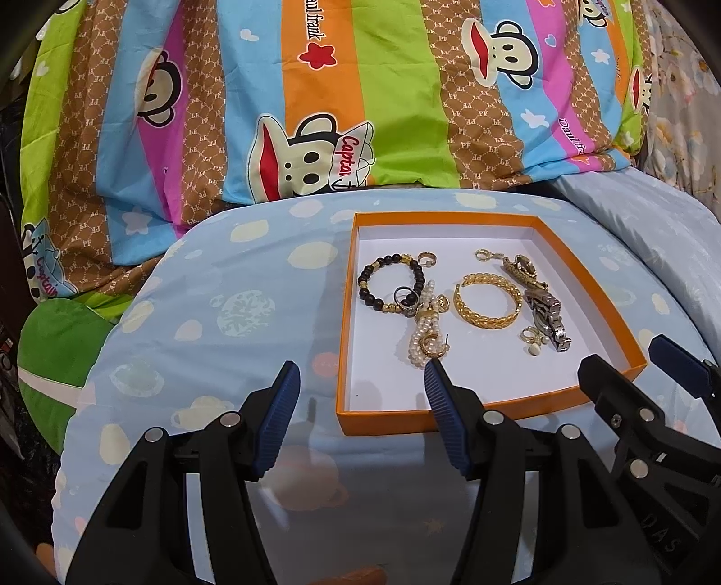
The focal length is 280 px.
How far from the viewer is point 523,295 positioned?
21.2 cm

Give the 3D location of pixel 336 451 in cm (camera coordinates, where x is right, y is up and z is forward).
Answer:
(-1.3, -8.7, 13.3)

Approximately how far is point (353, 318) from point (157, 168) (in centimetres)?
51.6

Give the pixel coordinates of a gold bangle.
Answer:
(487, 301)

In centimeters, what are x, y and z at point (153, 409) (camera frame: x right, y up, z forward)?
(-15.0, -8.5, 14.7)

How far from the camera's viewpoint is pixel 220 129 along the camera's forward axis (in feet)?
1.317

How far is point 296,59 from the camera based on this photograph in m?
0.346

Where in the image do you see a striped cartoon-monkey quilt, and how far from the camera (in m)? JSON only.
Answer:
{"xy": [315, 113], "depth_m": 0.385}

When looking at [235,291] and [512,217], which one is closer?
[235,291]

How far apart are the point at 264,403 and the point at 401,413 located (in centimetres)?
6.9

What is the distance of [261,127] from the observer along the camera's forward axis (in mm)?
371

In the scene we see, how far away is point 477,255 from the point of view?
260mm

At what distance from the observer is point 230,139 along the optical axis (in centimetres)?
39.5

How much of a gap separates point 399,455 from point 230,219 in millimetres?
375

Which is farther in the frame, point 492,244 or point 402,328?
point 492,244

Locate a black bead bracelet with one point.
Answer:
(390, 284)

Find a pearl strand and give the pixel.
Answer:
[423, 330]

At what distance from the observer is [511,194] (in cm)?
39.0

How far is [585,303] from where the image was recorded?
190 mm

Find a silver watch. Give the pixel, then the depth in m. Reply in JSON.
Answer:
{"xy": [548, 315], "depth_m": 0.179}

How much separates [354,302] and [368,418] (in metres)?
0.108

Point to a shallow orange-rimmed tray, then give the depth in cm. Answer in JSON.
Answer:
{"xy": [398, 423], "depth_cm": 13.0}

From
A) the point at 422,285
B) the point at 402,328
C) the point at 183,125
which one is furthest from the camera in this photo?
the point at 183,125
